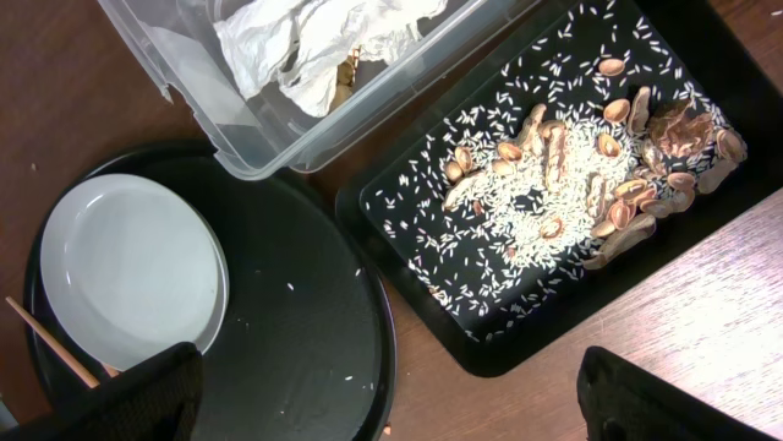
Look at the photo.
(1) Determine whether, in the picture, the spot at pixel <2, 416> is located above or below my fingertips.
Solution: below
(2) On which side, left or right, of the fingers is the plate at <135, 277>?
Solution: left
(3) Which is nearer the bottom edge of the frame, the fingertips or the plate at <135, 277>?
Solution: the fingertips
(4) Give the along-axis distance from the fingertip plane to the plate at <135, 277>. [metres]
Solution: 0.243
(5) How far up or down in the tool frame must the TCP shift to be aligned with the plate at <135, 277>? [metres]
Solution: 0.133 down
